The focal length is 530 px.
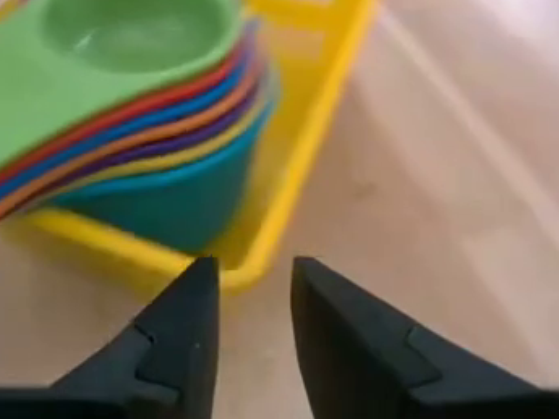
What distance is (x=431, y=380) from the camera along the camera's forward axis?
0.064 m

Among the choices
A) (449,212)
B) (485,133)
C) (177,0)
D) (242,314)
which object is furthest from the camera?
(485,133)

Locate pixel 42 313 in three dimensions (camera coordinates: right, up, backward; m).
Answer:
(-0.074, -0.033, -0.158)

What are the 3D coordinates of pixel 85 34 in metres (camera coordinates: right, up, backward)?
(-0.054, 0.049, -0.141)

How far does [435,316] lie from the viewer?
0.172m

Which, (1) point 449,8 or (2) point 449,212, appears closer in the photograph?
(2) point 449,212

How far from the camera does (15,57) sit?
12.1 cm

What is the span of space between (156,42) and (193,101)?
27mm

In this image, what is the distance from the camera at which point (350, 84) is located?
0.233 metres

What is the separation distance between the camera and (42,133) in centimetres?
10.9

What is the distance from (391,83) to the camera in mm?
236

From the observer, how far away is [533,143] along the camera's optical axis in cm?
22.1

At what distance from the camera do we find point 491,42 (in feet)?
0.847

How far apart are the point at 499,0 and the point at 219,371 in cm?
23.6

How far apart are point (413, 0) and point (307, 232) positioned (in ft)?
0.510

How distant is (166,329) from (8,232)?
0.129m

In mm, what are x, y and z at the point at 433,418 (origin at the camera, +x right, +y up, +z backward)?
(16, -22, -58)

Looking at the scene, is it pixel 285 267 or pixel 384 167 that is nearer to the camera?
pixel 285 267

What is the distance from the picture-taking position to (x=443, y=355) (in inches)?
2.77

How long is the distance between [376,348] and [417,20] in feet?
0.752

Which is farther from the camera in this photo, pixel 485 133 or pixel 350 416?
pixel 485 133

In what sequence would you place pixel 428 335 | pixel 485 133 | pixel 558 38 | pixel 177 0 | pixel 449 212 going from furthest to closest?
pixel 558 38
pixel 485 133
pixel 449 212
pixel 177 0
pixel 428 335
